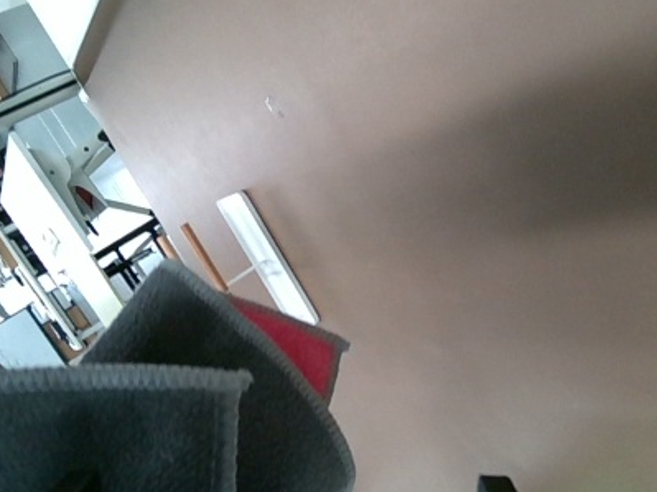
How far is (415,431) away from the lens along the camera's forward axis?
0.948 meters

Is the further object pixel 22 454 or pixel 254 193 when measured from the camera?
pixel 254 193

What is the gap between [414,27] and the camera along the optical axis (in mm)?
527

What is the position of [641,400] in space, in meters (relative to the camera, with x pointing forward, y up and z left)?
(0.548, -0.135, -0.273)

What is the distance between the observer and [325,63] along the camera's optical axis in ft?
2.112

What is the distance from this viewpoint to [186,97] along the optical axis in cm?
94.5

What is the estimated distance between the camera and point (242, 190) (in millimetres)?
961

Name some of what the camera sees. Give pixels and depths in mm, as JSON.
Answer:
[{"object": "cloth", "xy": [55, 435], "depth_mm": 154}]

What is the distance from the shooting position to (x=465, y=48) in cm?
49.7

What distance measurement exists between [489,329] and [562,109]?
28.1 centimetres

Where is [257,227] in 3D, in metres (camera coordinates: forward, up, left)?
(0.980, 0.027, 0.108)

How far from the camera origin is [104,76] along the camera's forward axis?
3.816ft

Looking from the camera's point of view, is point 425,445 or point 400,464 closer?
point 425,445

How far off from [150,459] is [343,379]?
36.20 inches

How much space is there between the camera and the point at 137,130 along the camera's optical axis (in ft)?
3.899

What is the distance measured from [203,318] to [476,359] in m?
0.556

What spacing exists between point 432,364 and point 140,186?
80.6cm

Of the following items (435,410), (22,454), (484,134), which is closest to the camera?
(22,454)
